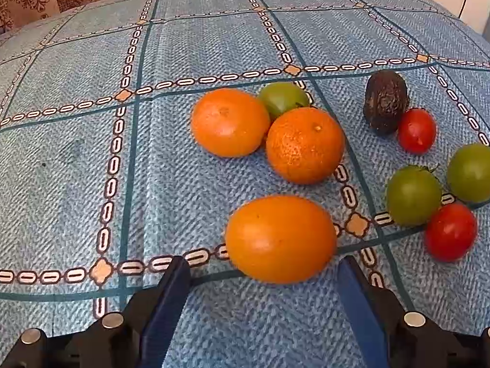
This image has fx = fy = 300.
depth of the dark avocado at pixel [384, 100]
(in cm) The camera is 15.6cm from the dark avocado at pixel [384, 100].
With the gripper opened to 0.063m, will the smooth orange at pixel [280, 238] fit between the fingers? yes
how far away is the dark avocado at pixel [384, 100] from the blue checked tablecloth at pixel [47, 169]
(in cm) That's roughly 21.1cm.
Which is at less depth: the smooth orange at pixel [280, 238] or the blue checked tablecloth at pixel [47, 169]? The smooth orange.
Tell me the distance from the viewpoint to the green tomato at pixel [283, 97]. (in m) It's about 0.163m away.
